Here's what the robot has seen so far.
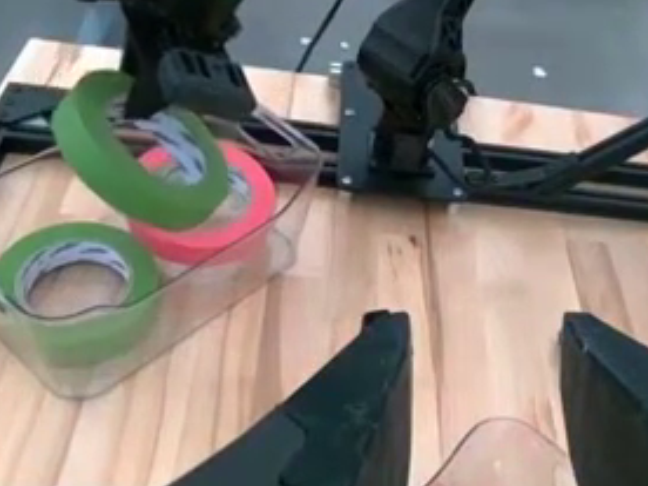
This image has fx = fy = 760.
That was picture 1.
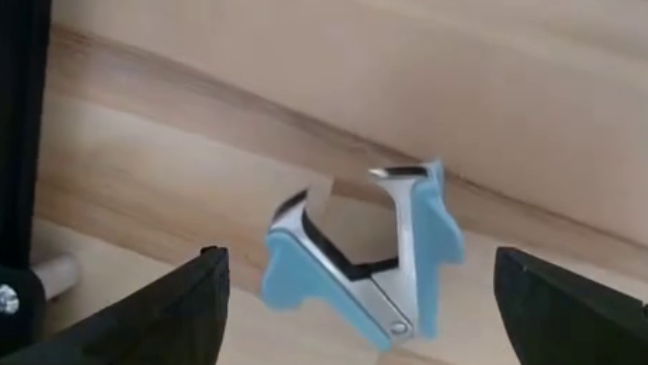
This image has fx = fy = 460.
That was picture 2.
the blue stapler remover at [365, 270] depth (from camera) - 0.123 metres
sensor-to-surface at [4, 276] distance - 0.142 metres
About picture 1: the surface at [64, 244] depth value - 0.628 metres
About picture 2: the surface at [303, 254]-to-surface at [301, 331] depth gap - 0.033 metres
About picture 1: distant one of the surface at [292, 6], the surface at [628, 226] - The surface at [292, 6]
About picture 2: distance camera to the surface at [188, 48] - 0.136 metres
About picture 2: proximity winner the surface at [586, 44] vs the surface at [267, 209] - The surface at [586, 44]
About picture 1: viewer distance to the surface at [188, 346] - 0.602 metres
